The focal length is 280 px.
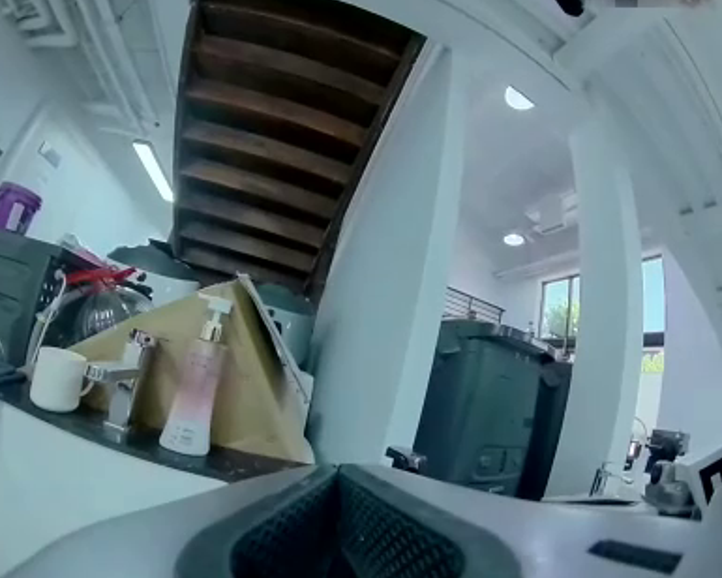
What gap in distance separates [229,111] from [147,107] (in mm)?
966

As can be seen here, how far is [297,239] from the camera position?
2.158 metres

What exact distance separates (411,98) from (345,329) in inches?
59.19

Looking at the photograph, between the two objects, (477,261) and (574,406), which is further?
(477,261)

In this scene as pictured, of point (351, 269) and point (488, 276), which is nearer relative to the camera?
point (351, 269)

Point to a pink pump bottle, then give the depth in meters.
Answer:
(192,396), 0.374 meters

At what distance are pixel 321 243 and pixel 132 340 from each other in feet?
6.174

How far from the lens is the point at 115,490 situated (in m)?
0.195

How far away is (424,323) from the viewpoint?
0.847 meters

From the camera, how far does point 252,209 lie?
2.068 meters

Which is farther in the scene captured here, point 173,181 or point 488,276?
point 488,276

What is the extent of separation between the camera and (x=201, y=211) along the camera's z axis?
194.3 cm

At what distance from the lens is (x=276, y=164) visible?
179.6cm

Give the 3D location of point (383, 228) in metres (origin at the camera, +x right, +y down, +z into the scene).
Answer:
(0.115, -0.311, 1.444)

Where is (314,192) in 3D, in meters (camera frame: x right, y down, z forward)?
(-0.330, -0.706, 2.016)

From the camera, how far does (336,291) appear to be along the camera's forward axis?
6.709 ft

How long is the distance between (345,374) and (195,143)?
176.3 centimetres

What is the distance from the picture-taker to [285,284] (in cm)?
247.9
